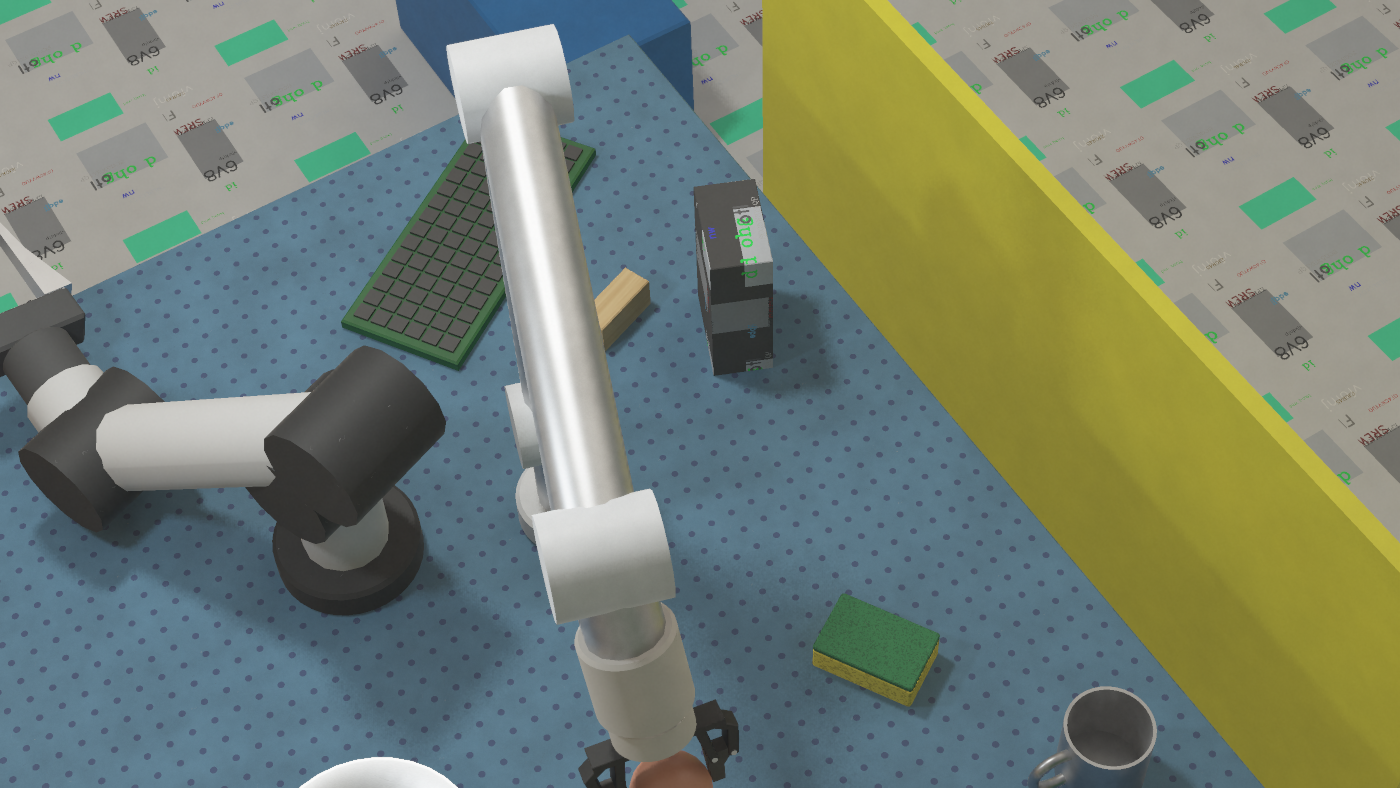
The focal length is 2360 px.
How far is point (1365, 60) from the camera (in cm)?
348.7
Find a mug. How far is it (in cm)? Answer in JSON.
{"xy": [1101, 743], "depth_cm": 203.8}
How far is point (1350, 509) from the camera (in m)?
2.049
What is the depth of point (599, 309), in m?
2.279
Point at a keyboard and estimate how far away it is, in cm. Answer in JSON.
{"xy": [444, 266], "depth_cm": 234.1}
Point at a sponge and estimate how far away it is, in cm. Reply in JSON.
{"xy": [875, 649], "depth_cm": 206.2}
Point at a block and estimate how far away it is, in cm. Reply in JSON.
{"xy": [621, 304], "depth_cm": 228.2}
